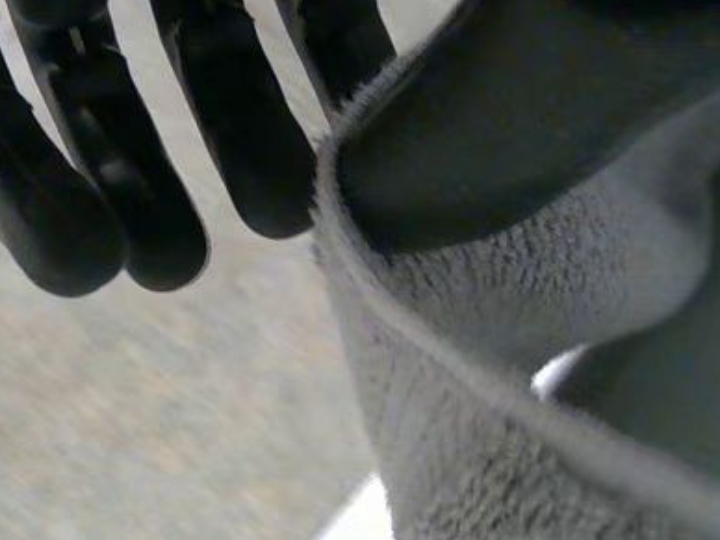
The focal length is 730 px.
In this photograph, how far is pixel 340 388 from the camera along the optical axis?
63.9 cm

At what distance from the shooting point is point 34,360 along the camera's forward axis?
0.579m

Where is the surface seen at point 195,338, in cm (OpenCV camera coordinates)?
(-14.1, 5.9, 61.3)

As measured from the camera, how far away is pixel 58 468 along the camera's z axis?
0.577m

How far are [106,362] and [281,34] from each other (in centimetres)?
32.8

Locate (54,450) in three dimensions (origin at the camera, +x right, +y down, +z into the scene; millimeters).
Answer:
(-254, 150, 577)

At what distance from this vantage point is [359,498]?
0.626 meters

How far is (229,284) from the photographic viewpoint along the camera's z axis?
62.4cm

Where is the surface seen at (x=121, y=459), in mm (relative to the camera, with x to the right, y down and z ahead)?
(-201, 160, 590)

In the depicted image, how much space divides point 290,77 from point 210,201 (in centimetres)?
13.4

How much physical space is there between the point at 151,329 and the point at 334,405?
173 millimetres

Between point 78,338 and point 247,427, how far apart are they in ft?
0.532

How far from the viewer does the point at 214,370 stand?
61.5 centimetres

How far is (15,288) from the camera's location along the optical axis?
58.1cm

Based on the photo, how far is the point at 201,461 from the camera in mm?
606

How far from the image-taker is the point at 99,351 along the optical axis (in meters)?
0.593

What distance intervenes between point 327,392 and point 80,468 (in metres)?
0.219
